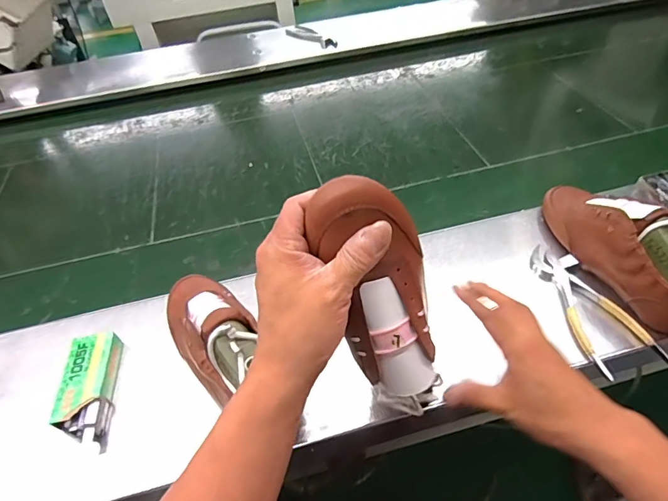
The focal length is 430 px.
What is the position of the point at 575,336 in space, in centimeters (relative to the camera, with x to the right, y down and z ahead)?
(28.5, 10.1, 51.1)

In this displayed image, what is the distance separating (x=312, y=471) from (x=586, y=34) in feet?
5.31

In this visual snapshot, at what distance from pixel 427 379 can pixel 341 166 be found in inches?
22.54

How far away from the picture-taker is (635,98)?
4.725 ft

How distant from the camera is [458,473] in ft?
3.33

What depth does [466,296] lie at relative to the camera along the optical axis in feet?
1.35

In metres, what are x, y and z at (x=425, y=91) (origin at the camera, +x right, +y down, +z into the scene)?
(0.215, -0.374, 1.018)

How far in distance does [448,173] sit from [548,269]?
29.1 cm

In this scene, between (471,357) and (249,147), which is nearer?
(471,357)

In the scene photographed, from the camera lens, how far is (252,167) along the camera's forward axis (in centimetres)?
86.2

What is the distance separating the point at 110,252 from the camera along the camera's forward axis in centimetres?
71.0

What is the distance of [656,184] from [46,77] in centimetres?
179.9

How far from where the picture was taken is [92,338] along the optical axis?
0.52 metres

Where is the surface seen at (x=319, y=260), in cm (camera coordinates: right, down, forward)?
(-1.0, 0.7, 30.5)

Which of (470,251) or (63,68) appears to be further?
(63,68)

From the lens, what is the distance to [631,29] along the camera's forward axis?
54.00 inches

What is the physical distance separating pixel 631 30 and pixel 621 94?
19.9 centimetres

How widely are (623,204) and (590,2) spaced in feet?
3.73

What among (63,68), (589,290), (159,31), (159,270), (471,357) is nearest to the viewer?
(589,290)

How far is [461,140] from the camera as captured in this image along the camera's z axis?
87.2cm

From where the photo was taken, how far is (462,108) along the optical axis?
93.3 centimetres

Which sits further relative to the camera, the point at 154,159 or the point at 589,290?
the point at 154,159

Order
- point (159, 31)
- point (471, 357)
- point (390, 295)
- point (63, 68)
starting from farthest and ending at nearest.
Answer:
1. point (159, 31)
2. point (63, 68)
3. point (471, 357)
4. point (390, 295)
